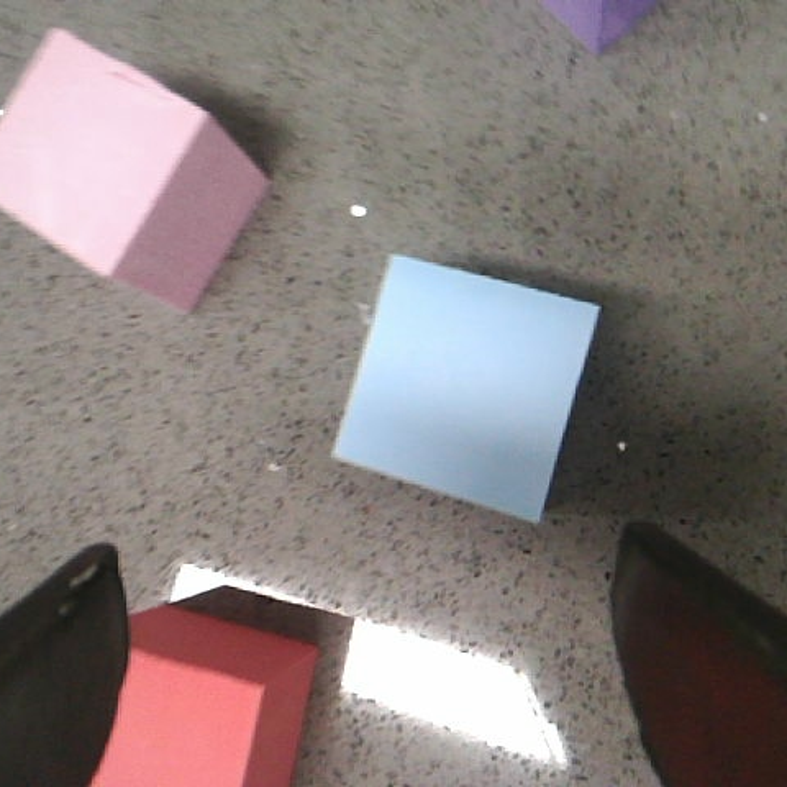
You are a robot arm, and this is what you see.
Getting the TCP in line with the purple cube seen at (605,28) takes 76 millimetres to the right and 84 millimetres up.
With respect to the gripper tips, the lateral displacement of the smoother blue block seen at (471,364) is 26 millimetres to the right.
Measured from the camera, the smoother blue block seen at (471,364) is 218 millimetres away.
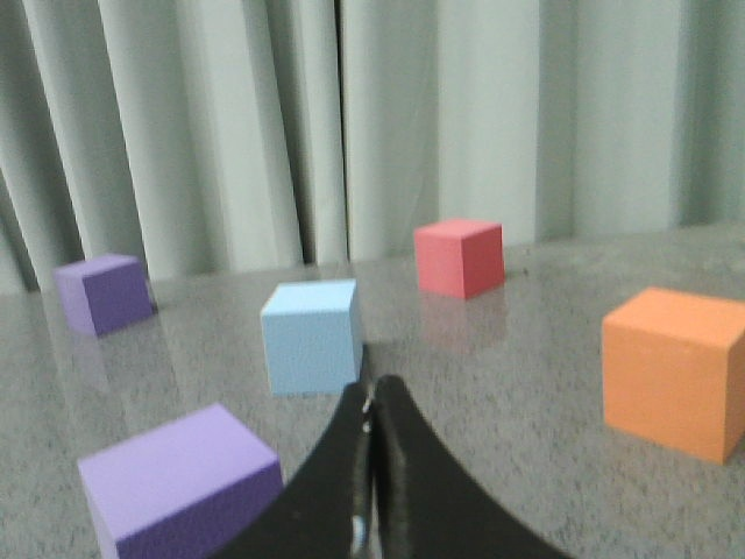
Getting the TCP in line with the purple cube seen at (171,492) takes 74 millimetres to the left and 77 millimetres down.
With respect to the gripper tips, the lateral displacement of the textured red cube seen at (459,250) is 77 millimetres to the right.
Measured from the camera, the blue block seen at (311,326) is 379 millimetres away.
